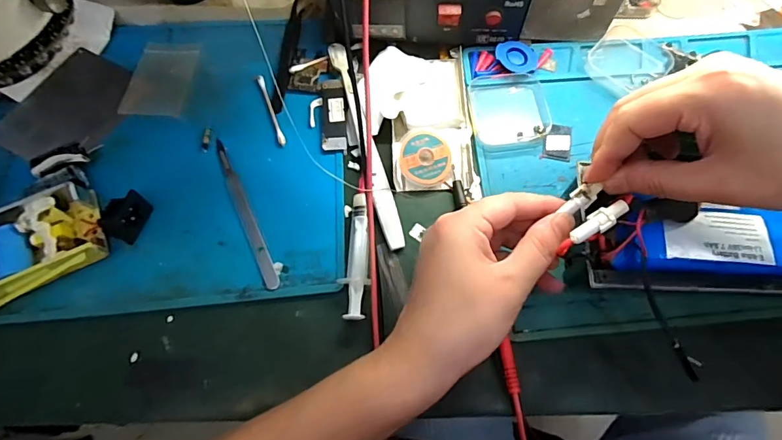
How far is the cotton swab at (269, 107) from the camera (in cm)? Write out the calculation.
Opposite edges: (258, 75), (283, 147)
Real size ≈ 6.3 cm
Size in pixels = √((283 - 258)² + (147 - 75)²) = 76 px
Focal length ≈ 440 px
Depth = focal length × real size / size in pixels = 440 × 6.3 / 76 = 36.5 cm
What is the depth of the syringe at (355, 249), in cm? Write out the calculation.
Opposite edges: (358, 193), (355, 321)
Real size ≈ 9.0 cm
Size in pixels = √((358 - 355)² + (321 - 193)²) = 128 px
Depth = focal length × real size / size in pixels = 440 × 9.0 / 128 = 30.9 cm
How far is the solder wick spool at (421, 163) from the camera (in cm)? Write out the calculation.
Opposite edges: (424, 129), (424, 189)
Real size ≈ 4.7 cm
Size in pixels = 189 - 129 = 60 px
Depth = focal length × real size / size in pixels = 440 × 4.7 / 60 = 34.5 cm
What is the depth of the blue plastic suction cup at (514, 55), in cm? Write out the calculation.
Opposite edges: (494, 57), (539, 57)
Real size ≈ 3.9 cm
Size in pixels = 539 - 494 = 45 px
Depth = focal length × real size / size in pixels = 440 × 3.9 / 45 = 38.1 cm
